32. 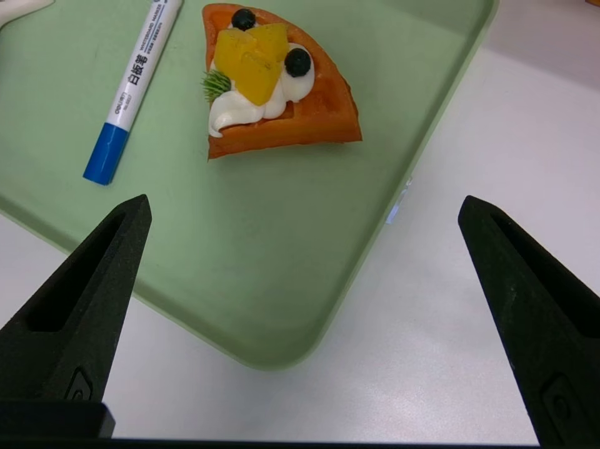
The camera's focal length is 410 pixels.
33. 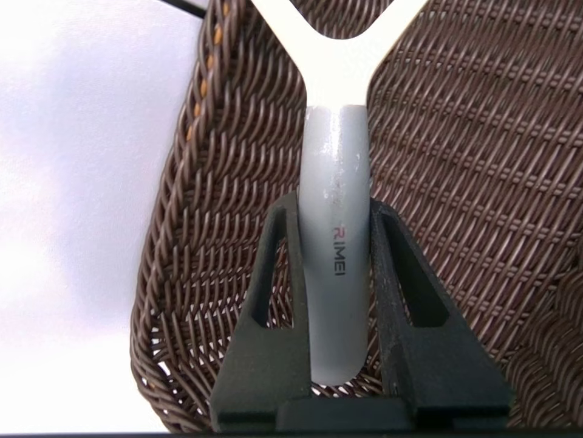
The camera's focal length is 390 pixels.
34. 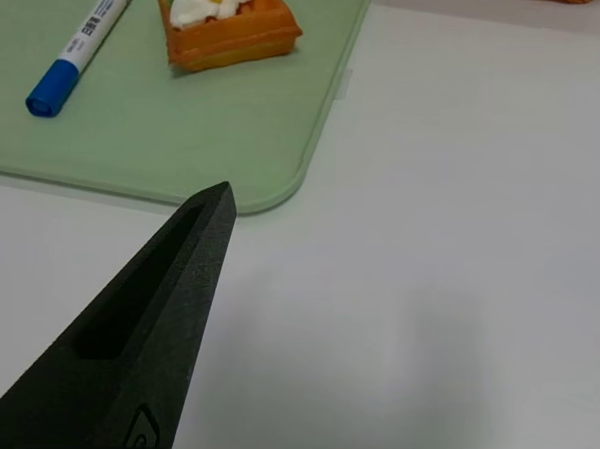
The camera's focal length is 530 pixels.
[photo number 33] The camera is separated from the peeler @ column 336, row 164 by 0.131 m.
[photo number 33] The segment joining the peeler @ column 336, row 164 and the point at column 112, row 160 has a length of 0.103 m.
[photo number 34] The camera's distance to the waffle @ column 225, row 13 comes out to 0.346 m.
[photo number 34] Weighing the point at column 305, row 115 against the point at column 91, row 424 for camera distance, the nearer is the point at column 91, row 424.
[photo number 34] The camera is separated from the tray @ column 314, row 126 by 0.331 m.
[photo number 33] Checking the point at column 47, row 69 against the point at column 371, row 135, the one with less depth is the point at column 47, row 69.
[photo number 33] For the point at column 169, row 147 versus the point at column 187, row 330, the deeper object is the point at column 187, row 330.
